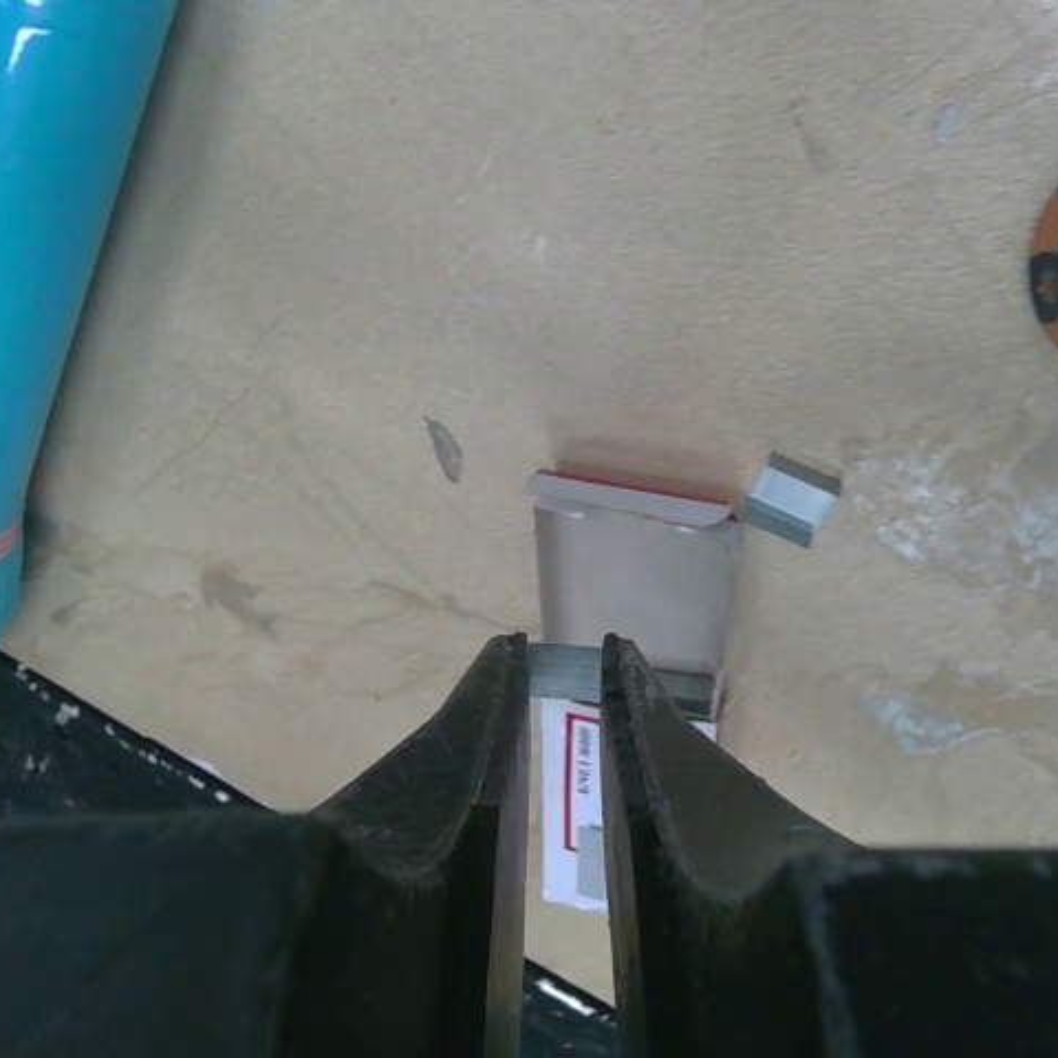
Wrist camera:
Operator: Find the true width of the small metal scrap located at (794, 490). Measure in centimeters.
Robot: 1.5 cm
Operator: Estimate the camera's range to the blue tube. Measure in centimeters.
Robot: 14.8 cm
